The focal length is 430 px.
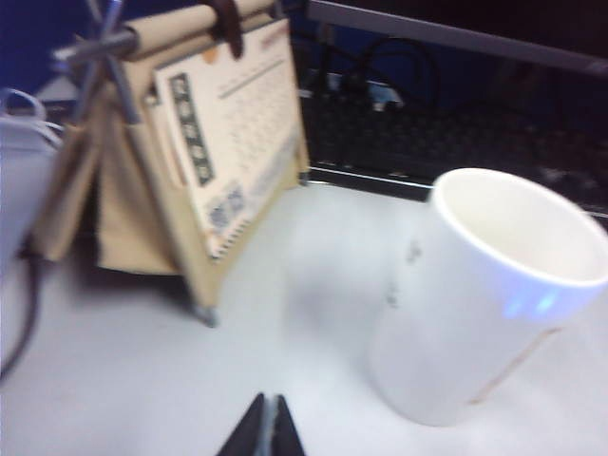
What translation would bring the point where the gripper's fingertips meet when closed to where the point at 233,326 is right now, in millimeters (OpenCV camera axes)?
(-39, 22, 169)

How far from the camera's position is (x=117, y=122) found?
0.648 ft

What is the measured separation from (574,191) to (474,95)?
0.197 meters

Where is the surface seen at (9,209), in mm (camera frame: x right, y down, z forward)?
(-183, -12, 263)

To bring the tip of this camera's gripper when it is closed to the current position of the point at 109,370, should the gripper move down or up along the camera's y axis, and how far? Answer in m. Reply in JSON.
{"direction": "down", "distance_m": 0.036}

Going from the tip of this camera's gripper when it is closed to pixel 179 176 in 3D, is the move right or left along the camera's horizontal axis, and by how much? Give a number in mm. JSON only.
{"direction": "left", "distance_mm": 60}

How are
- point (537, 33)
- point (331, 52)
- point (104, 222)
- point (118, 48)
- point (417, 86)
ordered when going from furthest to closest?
point (417, 86) > point (331, 52) > point (537, 33) > point (104, 222) > point (118, 48)

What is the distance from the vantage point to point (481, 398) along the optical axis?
0.229 meters

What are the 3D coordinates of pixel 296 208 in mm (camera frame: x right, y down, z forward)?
(-13, -18, 376)

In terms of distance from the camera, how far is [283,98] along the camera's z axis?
0.340 meters

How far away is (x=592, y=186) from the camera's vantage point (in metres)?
0.449

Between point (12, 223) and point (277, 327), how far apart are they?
169 millimetres

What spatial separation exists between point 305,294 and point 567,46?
14.40 inches

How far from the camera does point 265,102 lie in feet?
1.021

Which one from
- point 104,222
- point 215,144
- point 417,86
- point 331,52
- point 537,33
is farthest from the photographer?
point 417,86

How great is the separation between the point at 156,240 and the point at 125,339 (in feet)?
0.199

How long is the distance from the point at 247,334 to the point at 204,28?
17.7cm

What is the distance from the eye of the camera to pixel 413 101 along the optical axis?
0.579 m

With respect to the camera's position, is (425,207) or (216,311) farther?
(425,207)

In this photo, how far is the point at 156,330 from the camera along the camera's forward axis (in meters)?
0.251

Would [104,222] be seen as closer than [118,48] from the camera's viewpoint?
No

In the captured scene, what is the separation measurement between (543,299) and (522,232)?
7.2 centimetres

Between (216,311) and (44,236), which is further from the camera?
(216,311)

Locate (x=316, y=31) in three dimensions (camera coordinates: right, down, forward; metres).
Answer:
(0.005, -0.225, 0.492)

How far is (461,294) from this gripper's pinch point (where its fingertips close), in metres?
0.114

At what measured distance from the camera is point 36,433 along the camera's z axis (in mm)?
194

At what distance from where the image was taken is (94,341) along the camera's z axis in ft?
0.776
